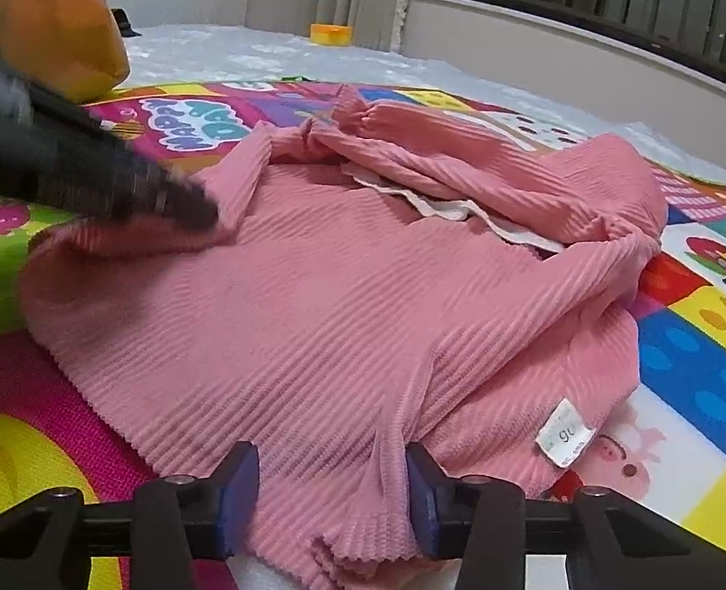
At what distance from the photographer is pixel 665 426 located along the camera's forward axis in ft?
0.66

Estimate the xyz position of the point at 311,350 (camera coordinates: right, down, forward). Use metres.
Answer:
(-0.016, 0.017, 0.170)

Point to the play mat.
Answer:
(717,361)

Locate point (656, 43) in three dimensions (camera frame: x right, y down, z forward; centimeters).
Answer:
(122.6, -105.2, 182.3)

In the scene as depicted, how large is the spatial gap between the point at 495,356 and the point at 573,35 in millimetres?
2258

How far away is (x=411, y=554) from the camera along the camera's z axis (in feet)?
0.36

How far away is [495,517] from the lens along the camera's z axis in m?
0.08

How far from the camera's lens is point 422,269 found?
22.0cm

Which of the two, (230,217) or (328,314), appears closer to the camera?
(328,314)

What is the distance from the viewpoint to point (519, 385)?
0.16 m

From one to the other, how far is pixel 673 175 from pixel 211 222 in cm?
74.4

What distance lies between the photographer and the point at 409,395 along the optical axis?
147 millimetres

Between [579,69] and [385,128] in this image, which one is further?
[579,69]

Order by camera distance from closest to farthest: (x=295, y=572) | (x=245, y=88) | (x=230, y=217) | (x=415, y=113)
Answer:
1. (x=295, y=572)
2. (x=230, y=217)
3. (x=415, y=113)
4. (x=245, y=88)

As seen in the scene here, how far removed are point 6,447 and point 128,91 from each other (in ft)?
1.92

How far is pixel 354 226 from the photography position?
9.92 inches

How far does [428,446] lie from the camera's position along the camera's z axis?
0.463 feet

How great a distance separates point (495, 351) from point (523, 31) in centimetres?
229.9
